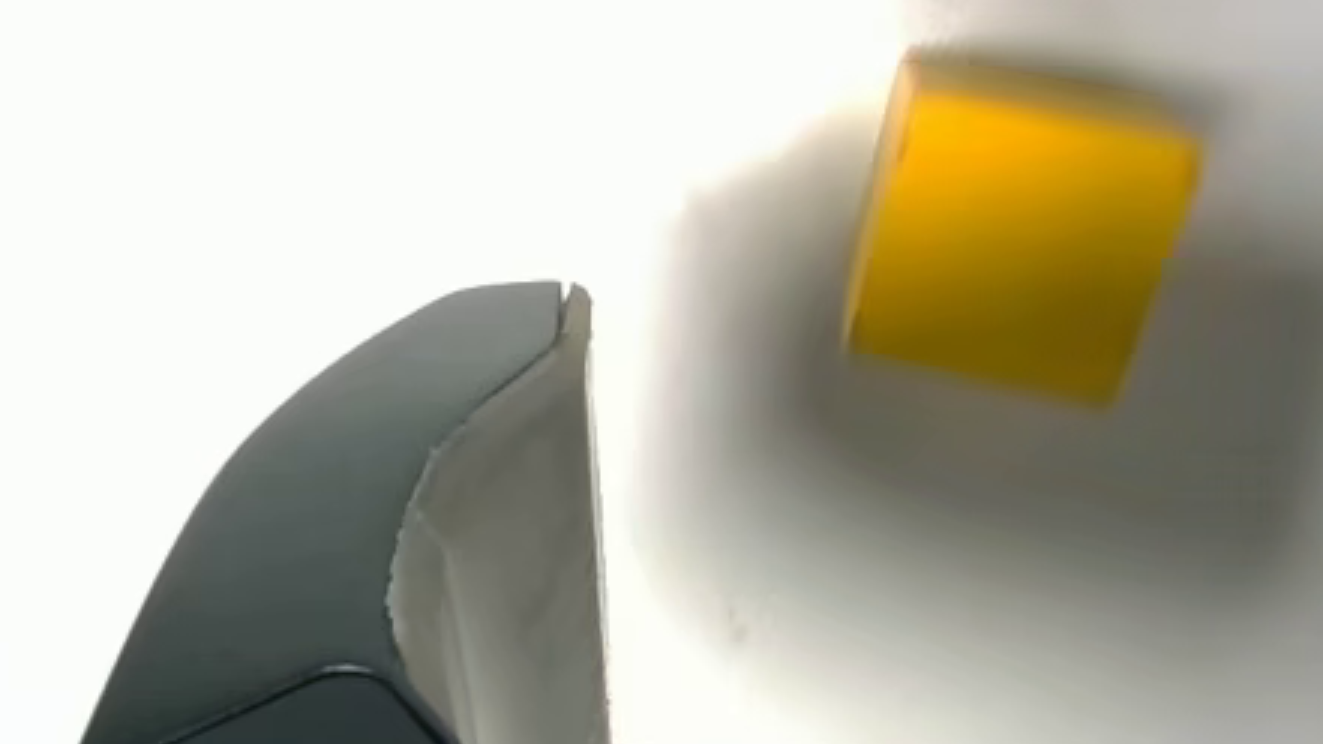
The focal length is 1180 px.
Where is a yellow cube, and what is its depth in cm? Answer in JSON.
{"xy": [1027, 205], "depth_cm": 17.3}
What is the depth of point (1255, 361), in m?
0.20
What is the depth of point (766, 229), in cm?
21.0
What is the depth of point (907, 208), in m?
0.18
